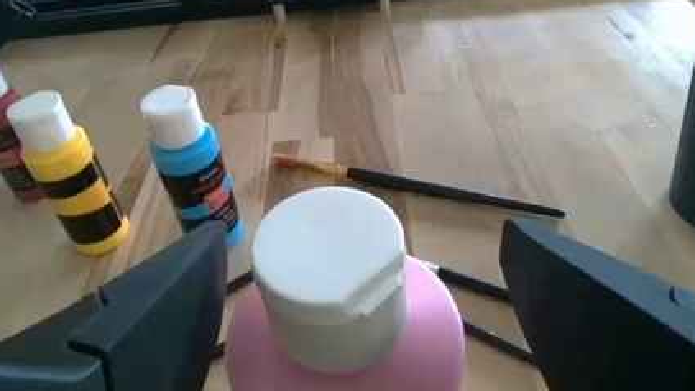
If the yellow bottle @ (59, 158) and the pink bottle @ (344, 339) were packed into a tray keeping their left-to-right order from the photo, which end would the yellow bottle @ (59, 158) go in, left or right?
left
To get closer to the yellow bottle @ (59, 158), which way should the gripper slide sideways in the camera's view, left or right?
left
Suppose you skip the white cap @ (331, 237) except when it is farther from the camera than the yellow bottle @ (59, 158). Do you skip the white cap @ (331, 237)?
yes
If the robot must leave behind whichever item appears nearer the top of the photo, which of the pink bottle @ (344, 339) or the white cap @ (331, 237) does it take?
the pink bottle
